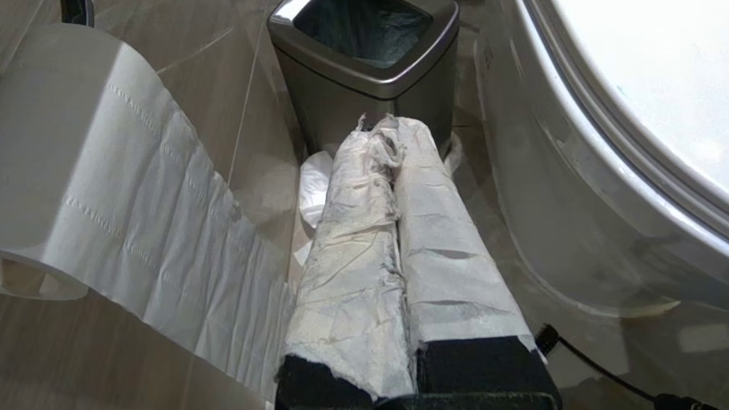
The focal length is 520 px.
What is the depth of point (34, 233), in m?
0.170
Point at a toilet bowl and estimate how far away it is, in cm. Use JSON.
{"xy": [660, 52], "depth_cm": 37.6}
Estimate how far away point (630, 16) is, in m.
0.397
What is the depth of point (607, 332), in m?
0.668
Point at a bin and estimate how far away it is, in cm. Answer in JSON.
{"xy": [361, 26], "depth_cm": 77.5}
